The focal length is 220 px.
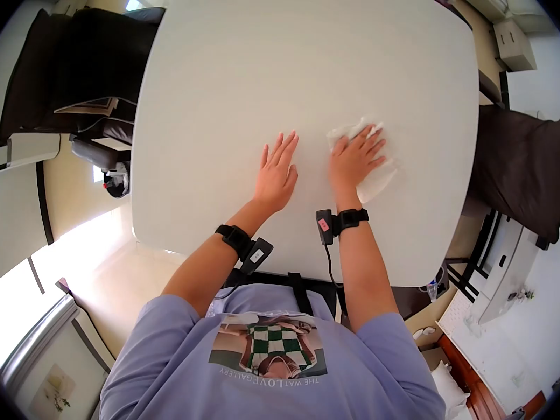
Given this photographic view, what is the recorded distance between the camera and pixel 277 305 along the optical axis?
399 mm

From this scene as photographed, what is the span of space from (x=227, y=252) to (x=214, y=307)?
170mm

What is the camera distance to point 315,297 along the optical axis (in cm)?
45.8

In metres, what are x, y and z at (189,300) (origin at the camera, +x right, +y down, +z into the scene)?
(-0.137, 0.137, 0.284)

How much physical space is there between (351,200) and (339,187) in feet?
0.12

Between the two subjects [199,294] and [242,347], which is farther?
[199,294]

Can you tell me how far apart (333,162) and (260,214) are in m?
0.19

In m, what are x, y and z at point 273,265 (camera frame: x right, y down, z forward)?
(-0.017, 0.145, 0.547)

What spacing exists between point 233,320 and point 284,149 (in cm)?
30.9

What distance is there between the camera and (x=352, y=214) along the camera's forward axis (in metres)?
0.39

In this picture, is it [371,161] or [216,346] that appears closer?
[216,346]

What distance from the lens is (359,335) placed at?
0.26 meters

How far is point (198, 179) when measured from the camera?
3.030 ft

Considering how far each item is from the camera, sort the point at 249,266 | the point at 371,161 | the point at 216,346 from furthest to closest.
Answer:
the point at 371,161, the point at 249,266, the point at 216,346

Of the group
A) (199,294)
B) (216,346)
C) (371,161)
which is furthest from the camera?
(371,161)

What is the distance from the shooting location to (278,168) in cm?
38.8

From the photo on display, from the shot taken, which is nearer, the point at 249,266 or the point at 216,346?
the point at 216,346

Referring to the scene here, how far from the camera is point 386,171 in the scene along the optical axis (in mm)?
456

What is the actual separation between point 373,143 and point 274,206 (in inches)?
10.44

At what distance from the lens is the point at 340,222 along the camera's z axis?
404 millimetres

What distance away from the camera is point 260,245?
37.4 cm

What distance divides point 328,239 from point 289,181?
13.2cm

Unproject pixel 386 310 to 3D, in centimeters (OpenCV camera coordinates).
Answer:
(16.7, 15.9, 28.1)
